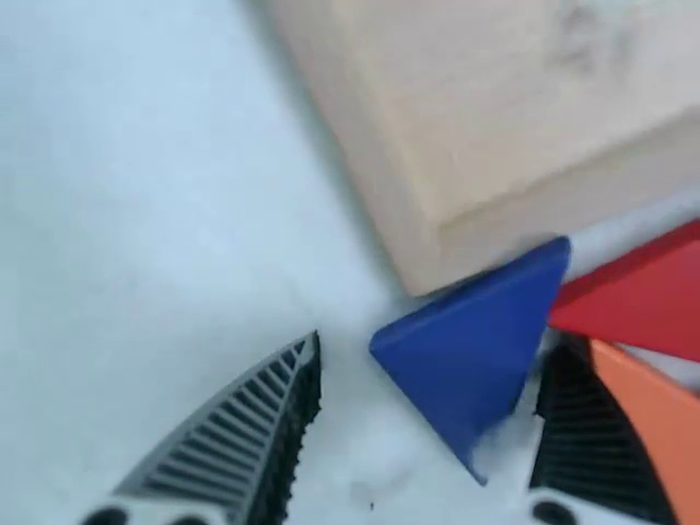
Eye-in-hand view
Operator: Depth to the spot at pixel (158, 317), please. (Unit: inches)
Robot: Roughly 4.7in.
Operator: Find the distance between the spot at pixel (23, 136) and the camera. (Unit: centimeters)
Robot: About 10.8cm from the camera.
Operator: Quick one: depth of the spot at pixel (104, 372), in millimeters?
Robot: I'd say 126mm.
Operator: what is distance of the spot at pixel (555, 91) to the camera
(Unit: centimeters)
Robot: The depth is 10.0cm.
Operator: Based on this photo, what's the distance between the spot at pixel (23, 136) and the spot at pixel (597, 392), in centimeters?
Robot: Just about 13.3cm.
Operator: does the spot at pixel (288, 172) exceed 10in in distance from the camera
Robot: No
